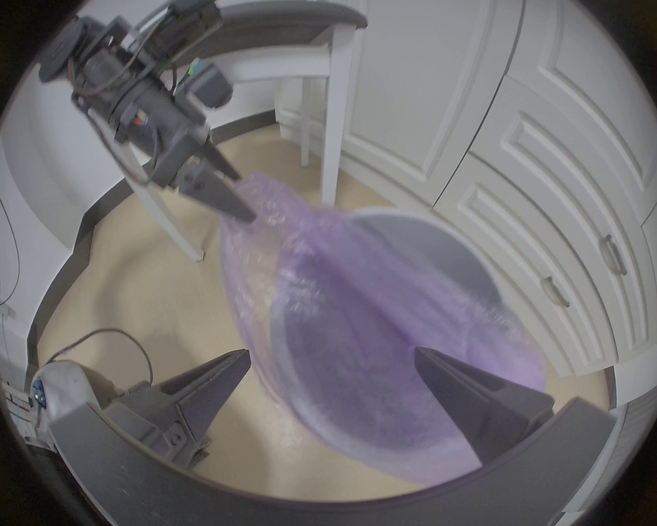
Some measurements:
depth of the spot at (378, 107)
No need to be exact.
Answer:
roughly 363 mm
What distance separates the spot at (458, 176) from the camera? No need to be exact.
Answer:
roughly 330 mm
Work out how far the spot at (458, 176) is from the spot at (251, 329). No need to be exact.
Answer:
roughly 567 mm
Distance of the spot at (251, 329) from the lens? No need to be exact.
Answer:
roughly 332 mm
